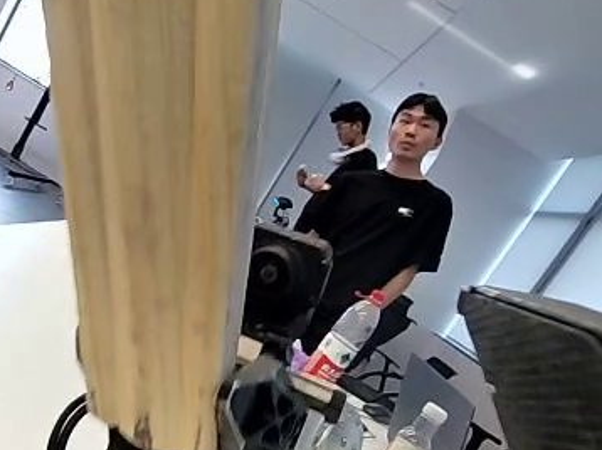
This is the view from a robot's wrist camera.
Q: Quick one: depth of the surface at (229,17)?
Options: 106 millimetres | 54 millimetres | 14 millimetres | 28 millimetres
A: 106 millimetres
Q: Of the two, the surface at (315,281) and the surface at (216,34), which one is farther back?
Options: the surface at (216,34) | the surface at (315,281)
A: the surface at (315,281)
Q: Estimate, in the real 3D scene, the distance from the surface at (216,34) to the surface at (229,17).
A: 4 millimetres
Q: I want to know how far the surface at (113,84) is from the camera.
Options: 228 millimetres | 111 millimetres
A: 111 millimetres
Q: How far away from the viewer does the surface at (231,131) sit?
Options: 72 millimetres | 115 millimetres
A: 115 millimetres
